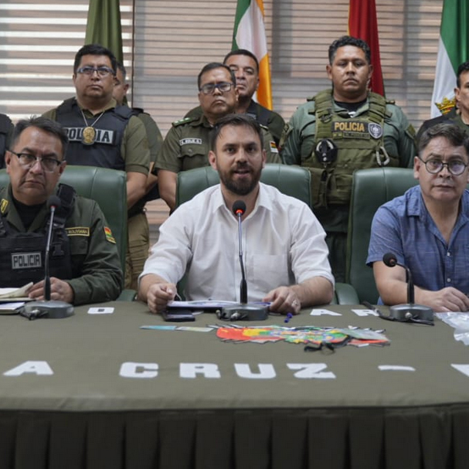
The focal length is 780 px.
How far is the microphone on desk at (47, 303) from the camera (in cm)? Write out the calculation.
Endpoints: (50, 197), (66, 317)
True span ≈ 32.8 cm
Apparent span = √((66 - 50)² + (317 - 197)²) = 121 px
Distance = focal length × true span / apparent span = 780 × 32.8 / 121 = 211.4 cm
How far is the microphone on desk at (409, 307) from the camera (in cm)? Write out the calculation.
Endpoints: (393, 254), (393, 321)
True span ≈ 18.0 cm
Apparent span = 321 - 254 = 67 px
Distance = focal length × true span / apparent span = 780 × 18.0 / 67 = 209.6 cm
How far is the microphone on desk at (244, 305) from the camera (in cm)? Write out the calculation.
Endpoints: (244, 202), (228, 320)
True span ≈ 32.3 cm
Apparent span = √((244 - 228)² + (320 - 202)²) = 119 px
Distance = focal length × true span / apparent span = 780 × 32.3 / 119 = 211.7 cm
